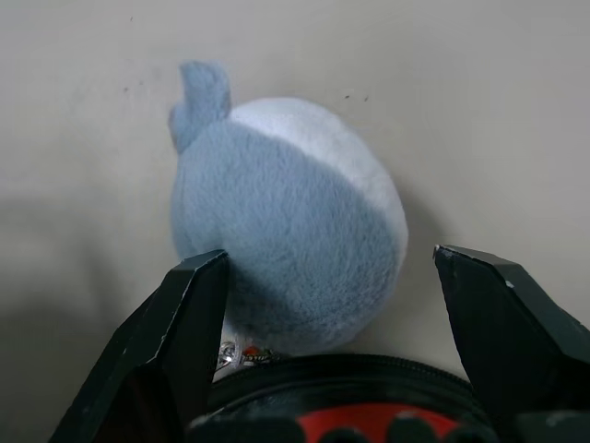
| 3D distance between the surface at (367, 204) and the surface at (127, 273) | 11.2cm. |
| Distance (the surface at (546, 334), the surface at (246, 245)) | 6.4cm. |
| nearer item, the surface at (127, 273) vs the surface at (246, 245) | The surface at (246, 245). |
| the surface at (265, 245) camera distance | 9.1cm. |
| distance the surface at (136, 347) to the surface at (265, 245) | 3.9cm. |
